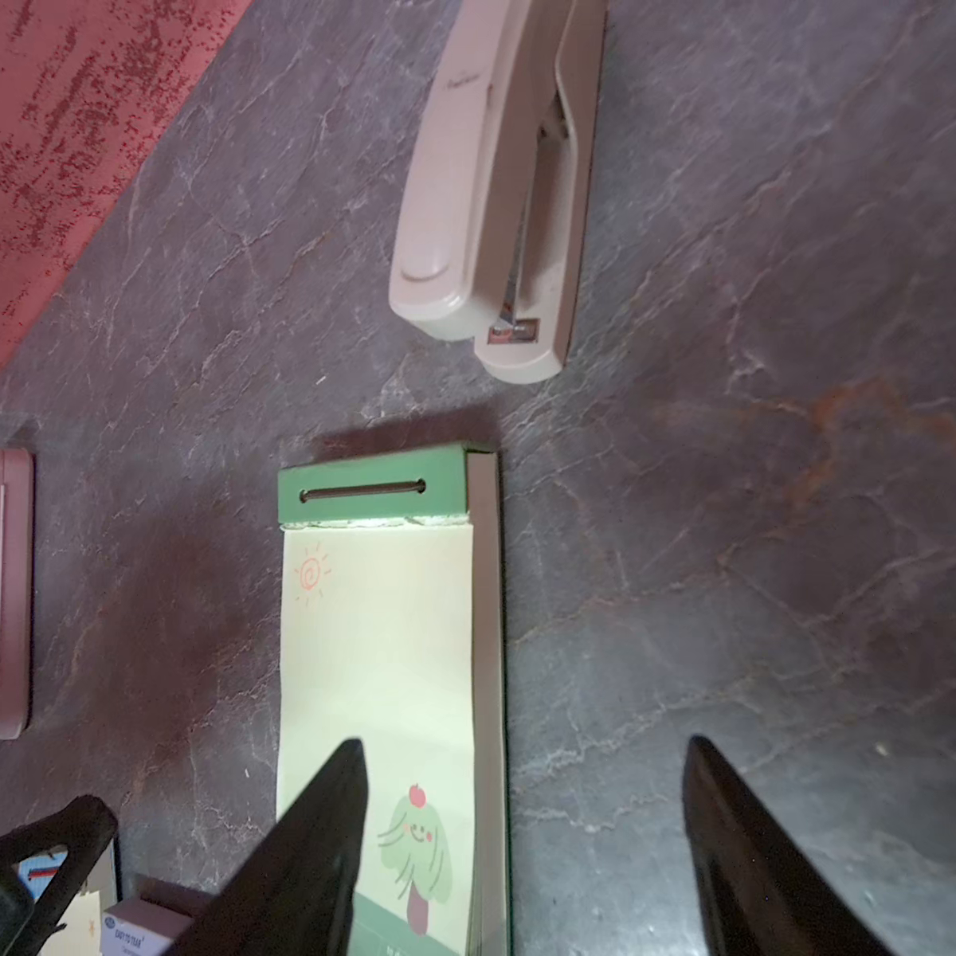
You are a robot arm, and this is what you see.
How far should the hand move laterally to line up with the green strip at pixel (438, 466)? About 2.4 centimetres to the left, I think.
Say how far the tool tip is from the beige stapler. Close to 10.8 centimetres.
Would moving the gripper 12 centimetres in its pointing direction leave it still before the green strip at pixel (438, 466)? Nope.
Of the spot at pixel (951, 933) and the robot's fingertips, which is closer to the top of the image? The robot's fingertips are closer to the top edge than the spot at pixel (951, 933).
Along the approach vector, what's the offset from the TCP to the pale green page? Close to 7.8 centimetres.
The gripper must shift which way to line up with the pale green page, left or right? I'm going with left.
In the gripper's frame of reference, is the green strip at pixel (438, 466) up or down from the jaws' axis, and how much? Moving 1.7 centimetres up aligns it.
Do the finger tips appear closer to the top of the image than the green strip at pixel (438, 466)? Nope.
